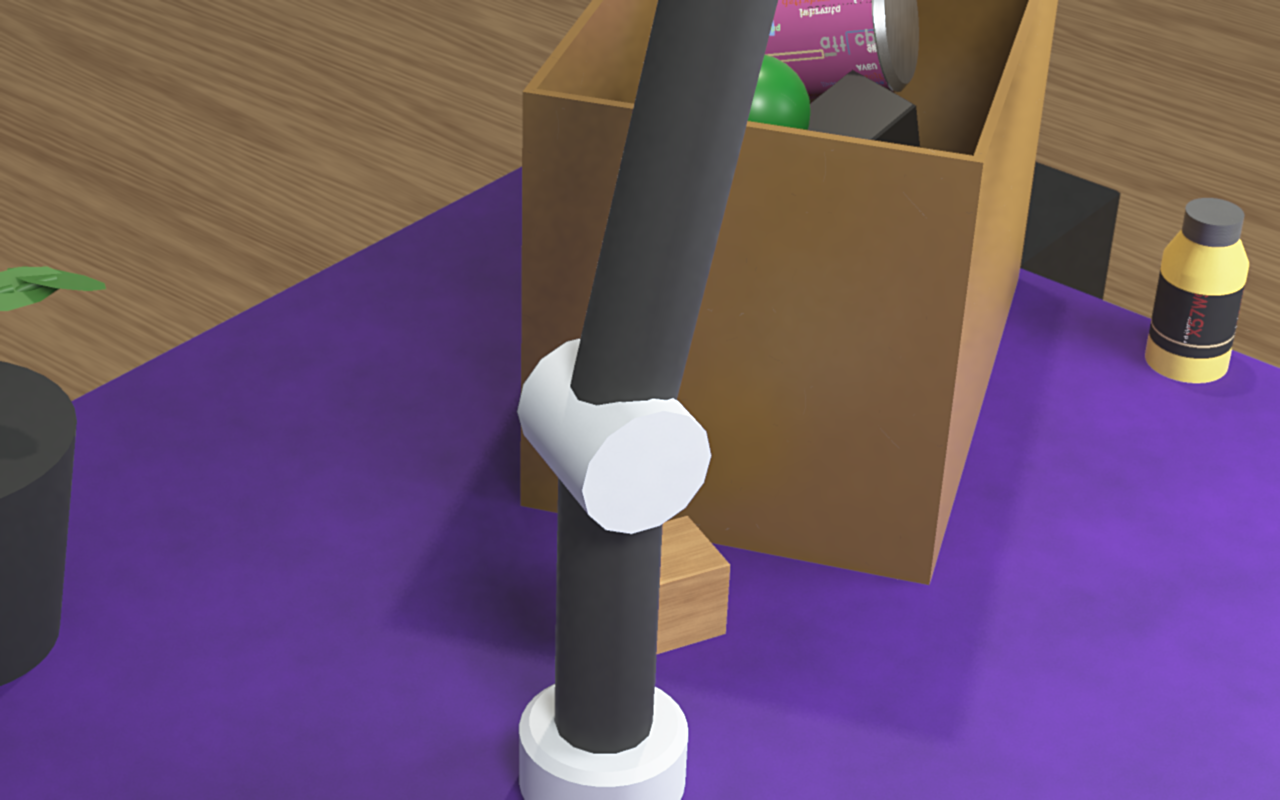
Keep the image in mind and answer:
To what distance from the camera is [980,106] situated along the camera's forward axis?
125.7 centimetres

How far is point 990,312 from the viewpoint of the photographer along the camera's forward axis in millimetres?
1141

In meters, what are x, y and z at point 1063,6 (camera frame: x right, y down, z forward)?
(0.712, -0.661, 3.859)

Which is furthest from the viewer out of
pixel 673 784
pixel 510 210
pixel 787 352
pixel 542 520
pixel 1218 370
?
pixel 510 210

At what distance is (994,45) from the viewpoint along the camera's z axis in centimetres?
123.6

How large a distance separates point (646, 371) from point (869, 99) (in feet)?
1.187

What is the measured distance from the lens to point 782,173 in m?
0.976

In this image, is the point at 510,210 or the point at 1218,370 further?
the point at 510,210

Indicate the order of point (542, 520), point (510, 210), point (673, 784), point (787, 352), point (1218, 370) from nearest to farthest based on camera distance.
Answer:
1. point (673, 784)
2. point (787, 352)
3. point (542, 520)
4. point (1218, 370)
5. point (510, 210)

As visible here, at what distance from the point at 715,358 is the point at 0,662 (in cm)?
33.8

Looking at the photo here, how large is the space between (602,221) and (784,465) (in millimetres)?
143

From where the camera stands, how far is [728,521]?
1.081 m

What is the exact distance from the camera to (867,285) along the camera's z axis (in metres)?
0.993

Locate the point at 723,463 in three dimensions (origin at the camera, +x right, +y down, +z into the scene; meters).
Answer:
(0.039, 0.029, 1.064)

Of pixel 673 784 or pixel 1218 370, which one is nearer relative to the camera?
pixel 673 784

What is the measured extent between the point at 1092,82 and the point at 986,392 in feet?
8.233

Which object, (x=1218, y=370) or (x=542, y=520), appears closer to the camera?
(x=542, y=520)

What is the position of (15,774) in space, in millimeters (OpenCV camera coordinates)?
(-256, 154, 942)

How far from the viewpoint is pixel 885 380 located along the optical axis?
3.333 ft

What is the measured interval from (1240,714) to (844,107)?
350mm

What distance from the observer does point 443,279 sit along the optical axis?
128.9 cm

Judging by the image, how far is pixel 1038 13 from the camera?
1.099 metres

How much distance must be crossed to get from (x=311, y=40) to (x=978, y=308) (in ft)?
8.944
